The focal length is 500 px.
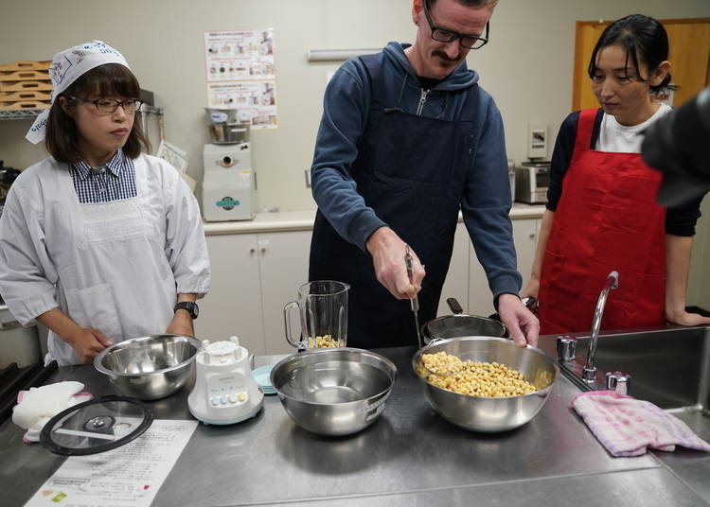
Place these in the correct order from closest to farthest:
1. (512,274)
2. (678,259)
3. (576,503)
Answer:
1. (576,503)
2. (512,274)
3. (678,259)

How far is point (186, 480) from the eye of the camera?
2.80 ft

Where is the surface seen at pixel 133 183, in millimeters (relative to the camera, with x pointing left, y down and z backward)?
(672, -214, -1505)

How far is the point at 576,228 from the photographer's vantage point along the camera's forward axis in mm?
1729

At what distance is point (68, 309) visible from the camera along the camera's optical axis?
4.80ft

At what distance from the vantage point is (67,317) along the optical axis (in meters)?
1.42

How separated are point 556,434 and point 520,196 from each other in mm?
2609

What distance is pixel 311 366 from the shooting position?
1097 mm

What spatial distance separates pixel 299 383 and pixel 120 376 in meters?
0.37

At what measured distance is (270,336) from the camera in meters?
3.10

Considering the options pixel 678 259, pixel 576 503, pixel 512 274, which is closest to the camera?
pixel 576 503

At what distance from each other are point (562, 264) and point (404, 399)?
96cm

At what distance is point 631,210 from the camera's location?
1.60 m

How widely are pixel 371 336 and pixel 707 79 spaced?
335cm

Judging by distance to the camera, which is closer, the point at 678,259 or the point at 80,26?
the point at 678,259

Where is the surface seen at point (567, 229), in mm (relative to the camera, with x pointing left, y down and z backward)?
(-752, -85, -1759)

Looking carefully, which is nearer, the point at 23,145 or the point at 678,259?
the point at 678,259

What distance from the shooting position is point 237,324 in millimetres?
3062

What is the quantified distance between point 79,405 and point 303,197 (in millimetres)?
2583

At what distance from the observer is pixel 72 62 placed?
1.33m

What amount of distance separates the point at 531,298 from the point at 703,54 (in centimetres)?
303

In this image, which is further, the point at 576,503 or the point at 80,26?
the point at 80,26

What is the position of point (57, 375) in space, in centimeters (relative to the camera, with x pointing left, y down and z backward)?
(75, 31, -125)
